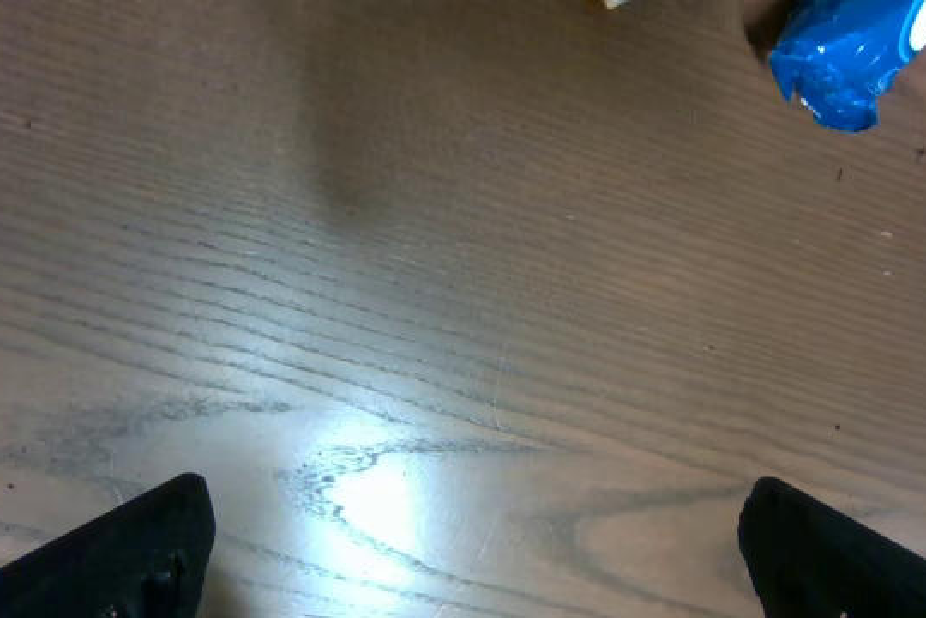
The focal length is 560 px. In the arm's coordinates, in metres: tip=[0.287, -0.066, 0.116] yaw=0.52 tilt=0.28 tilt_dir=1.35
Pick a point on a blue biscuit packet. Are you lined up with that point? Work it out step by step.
Blue biscuit packet: pixel (853, 40)
Where the gripper would land: (409, 315)
Error right in the image ≈ 0.145 m
Error up in the image ≈ 0.099 m
Image right, in the arm's axes = (cos(yaw), sin(yaw)) = (cos(0.52), sin(0.52)) = (0.868, 0.497)
Image up, in the arm's axes = (-sin(yaw), cos(yaw)) = (-0.497, 0.868)
Move = error right × image right + error up × image up = 0.145 × (0.868, 0.497) + 0.099 × (-0.497, 0.868) = (0.077, 0.158) m
Target = tip + move = (0.287, -0.066) + (0.077, 0.158) = (0.364, 0.092) m
Distance to move = √(0.077² + 0.158²) = 0.176 m
Lined up (within 0.02 m)? 0.176 ≥ 0.02, so no
